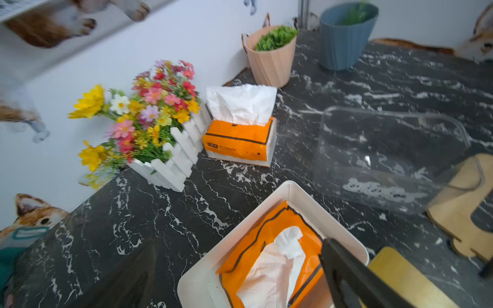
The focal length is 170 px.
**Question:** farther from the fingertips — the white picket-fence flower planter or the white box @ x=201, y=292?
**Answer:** The white picket-fence flower planter

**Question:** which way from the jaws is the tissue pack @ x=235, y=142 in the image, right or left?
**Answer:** Left

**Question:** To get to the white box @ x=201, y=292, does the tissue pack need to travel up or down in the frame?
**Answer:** Down

